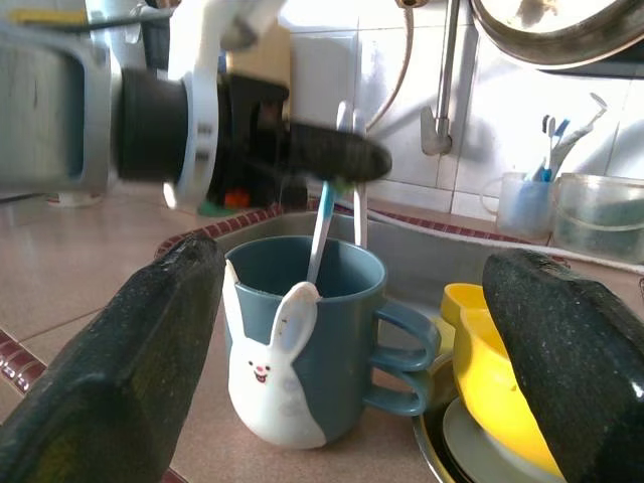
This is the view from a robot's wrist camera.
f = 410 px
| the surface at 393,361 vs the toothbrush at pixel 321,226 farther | toothbrush at pixel 321,226 |
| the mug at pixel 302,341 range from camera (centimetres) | 17.2 |
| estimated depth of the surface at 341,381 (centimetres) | 18.4 |
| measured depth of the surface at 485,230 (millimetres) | 575 |
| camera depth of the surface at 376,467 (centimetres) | 20.3 |
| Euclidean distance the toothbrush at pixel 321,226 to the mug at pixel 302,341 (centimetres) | 7.8 |
